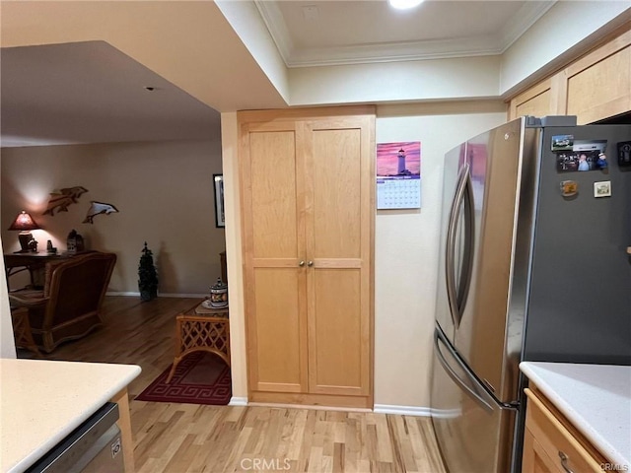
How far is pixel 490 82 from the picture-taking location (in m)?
1.94

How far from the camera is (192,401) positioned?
2.50 metres

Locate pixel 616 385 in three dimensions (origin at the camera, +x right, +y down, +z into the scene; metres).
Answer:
(0.96, 0.48, 1.04)

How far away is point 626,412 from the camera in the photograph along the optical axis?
904 millimetres

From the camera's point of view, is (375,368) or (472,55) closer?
(472,55)

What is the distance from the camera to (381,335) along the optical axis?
7.53 feet

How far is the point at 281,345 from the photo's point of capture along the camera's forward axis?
236 cm

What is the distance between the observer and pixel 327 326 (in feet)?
7.54

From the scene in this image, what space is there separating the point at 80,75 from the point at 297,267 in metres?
2.05

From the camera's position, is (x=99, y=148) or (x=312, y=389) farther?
(x=99, y=148)

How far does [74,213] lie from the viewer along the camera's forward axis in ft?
17.8

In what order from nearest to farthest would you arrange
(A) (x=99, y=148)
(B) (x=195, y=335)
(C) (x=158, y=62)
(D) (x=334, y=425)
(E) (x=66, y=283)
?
(C) (x=158, y=62), (D) (x=334, y=425), (B) (x=195, y=335), (E) (x=66, y=283), (A) (x=99, y=148)

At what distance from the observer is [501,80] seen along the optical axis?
1.92 m

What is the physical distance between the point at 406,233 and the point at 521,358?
1.10 meters

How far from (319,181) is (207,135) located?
10.4 ft

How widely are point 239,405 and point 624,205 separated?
8.18 feet

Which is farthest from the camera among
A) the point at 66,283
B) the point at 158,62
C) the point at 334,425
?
the point at 66,283

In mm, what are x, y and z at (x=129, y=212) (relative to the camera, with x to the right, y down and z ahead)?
(-3005, -391, 5301)

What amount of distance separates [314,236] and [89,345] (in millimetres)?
3012

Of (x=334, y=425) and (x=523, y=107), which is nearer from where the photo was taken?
(x=523, y=107)

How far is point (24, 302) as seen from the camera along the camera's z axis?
3209mm

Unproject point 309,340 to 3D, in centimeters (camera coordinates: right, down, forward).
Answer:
(-5, 74, 232)

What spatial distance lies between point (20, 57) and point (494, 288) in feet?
9.60
